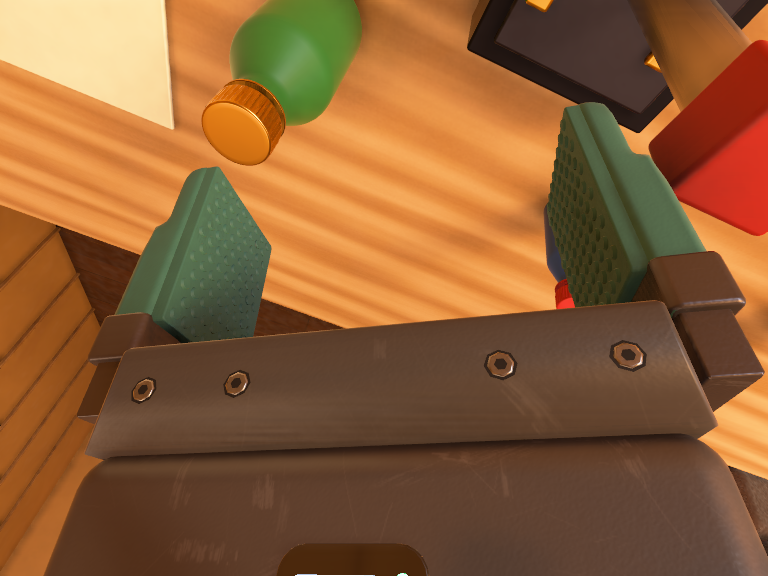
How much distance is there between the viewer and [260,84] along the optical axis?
0.183 metres

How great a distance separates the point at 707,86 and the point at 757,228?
0.120ft

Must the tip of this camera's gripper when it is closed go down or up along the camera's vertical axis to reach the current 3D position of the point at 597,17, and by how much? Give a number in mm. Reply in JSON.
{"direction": "up", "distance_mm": 95}

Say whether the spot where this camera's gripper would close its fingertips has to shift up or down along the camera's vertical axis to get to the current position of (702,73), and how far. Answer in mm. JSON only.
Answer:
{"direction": "up", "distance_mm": 26}

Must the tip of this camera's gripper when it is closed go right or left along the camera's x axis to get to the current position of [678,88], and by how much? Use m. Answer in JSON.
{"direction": "right", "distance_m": 0.081}

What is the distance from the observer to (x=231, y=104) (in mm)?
172

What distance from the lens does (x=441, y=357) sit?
0.065m

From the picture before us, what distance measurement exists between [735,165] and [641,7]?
0.101 meters

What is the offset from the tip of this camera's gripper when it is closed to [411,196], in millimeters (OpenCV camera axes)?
(21, -48, 229)

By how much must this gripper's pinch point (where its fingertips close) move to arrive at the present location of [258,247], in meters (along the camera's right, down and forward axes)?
(-0.044, 0.017, 0.011)

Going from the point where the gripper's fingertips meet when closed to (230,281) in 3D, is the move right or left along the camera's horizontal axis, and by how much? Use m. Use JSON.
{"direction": "left", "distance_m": 0.047}

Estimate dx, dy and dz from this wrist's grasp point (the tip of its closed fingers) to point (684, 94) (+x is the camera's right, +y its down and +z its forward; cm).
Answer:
(8.0, -2.3, -1.4)

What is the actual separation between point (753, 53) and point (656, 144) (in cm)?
2.4

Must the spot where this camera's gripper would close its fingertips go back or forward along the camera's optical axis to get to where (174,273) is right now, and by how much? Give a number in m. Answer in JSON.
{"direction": "back", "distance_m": 0.029}

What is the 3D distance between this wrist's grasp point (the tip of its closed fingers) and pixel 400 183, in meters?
0.228

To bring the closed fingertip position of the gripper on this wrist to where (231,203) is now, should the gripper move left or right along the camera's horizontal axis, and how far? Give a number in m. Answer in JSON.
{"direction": "left", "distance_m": 0.049}

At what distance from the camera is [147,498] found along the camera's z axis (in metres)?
0.061

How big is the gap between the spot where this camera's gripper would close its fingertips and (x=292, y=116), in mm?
112

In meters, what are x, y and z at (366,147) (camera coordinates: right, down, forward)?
(-0.014, -0.111, 0.328)

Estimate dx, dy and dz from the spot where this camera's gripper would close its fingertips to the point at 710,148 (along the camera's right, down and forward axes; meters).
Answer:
(0.069, 0.000, -0.037)
